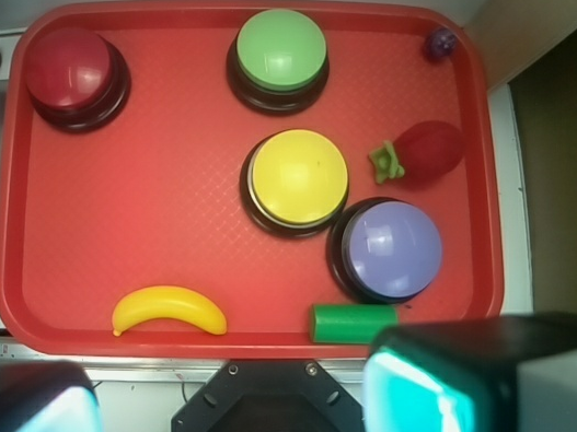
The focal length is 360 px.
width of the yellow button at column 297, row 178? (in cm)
7.0 cm
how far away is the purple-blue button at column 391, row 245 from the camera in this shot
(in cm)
26.0 cm
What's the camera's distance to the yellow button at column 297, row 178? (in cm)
25.8 cm
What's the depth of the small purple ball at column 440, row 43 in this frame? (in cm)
29.1 cm
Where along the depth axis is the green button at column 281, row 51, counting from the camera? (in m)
0.272 m
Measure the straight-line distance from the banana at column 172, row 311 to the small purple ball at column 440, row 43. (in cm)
31.4 cm
